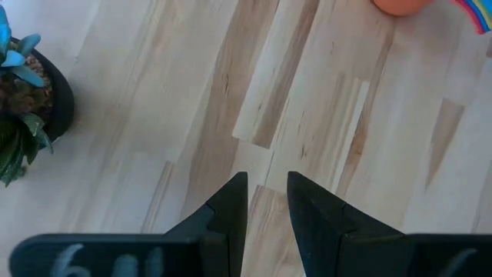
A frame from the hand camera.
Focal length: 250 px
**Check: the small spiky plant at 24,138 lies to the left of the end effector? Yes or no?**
yes

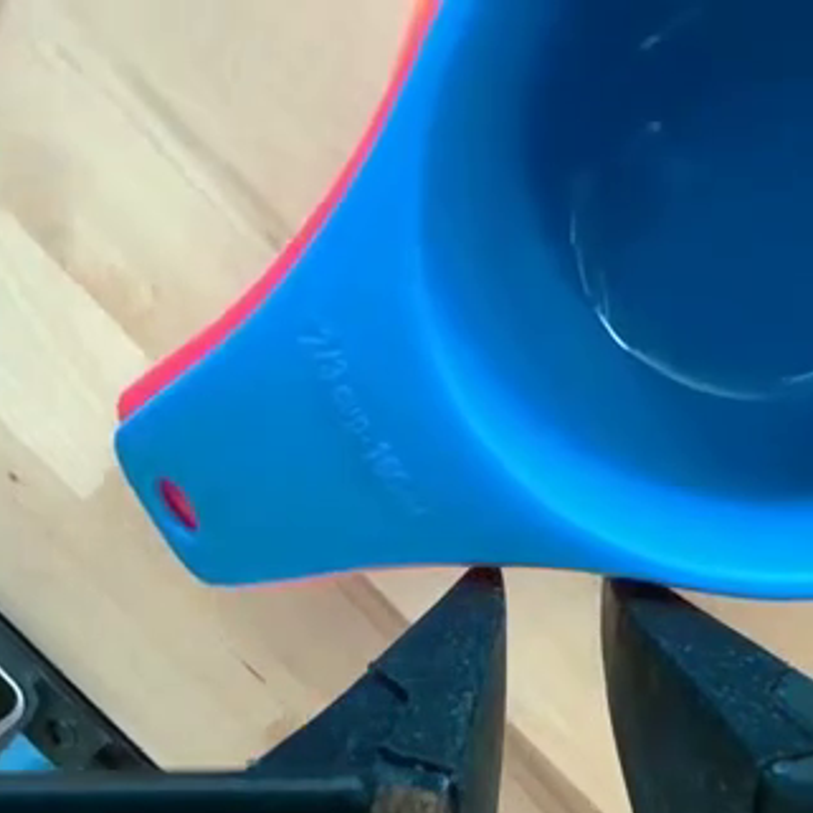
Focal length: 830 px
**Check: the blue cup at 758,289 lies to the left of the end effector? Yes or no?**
no

